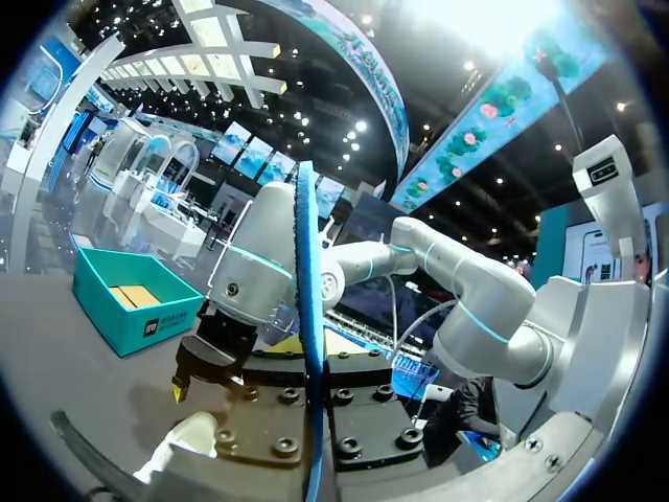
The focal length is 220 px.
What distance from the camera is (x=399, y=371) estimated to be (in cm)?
211.7

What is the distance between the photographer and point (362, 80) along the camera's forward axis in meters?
2.94

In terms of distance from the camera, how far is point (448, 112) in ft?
11.13

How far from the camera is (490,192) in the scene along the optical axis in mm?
4143

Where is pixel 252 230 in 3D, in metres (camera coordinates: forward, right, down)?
(0.265, -0.093, -0.024)

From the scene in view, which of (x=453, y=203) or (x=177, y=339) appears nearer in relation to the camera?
(x=177, y=339)

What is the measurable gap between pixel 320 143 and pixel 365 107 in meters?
2.16

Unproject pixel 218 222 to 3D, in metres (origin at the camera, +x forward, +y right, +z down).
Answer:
(5.816, -3.103, -0.805)

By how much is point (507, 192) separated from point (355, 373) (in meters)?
5.78

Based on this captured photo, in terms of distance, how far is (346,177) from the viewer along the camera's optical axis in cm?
656.3

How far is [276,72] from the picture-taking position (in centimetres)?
395.8

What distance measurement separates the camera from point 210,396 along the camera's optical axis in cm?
40.4

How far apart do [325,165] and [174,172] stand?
174.61 inches

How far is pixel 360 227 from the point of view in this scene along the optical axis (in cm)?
242.4

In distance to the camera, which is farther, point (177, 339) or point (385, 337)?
point (385, 337)

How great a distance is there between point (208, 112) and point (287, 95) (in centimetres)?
311.4

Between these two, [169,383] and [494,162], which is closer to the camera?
[169,383]
